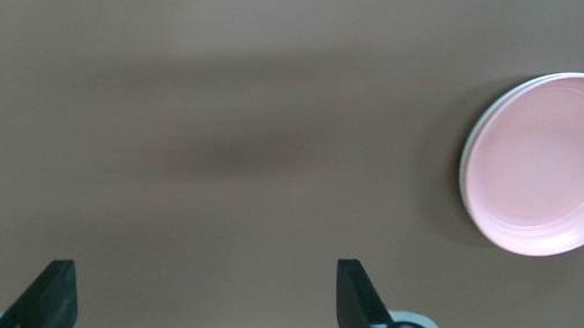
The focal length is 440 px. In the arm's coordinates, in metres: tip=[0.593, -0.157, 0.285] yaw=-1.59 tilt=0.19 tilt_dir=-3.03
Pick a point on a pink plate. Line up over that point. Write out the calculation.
Pink plate: at (530, 153)
Where the gripper would land: (217, 85)
Offset right in the image: about 0.331 m
Offset up in the image: about -0.082 m
Image right, in the arm's axes = (cos(yaw), sin(yaw)) = (cos(-1.59), sin(-1.59)) = (-0.019, -1.000)
Image up, in the arm's axes = (-sin(yaw), cos(yaw)) = (1.000, -0.019)
Move = offset right * image right + offset up * image up = 0.331 * (-0.019, -1.000) + (-0.082) * (1.000, -0.019) = (-0.088, -0.329) m
Target = tip + move = (0.593, -0.157) + (-0.088, -0.329) = (0.505, -0.486) m
Length of the move = sqrt((-0.088)^2 + (-0.329)^2) = 0.341 m
Lined up before moving (within 0.02 m)? 0.341 >= 0.02, so no
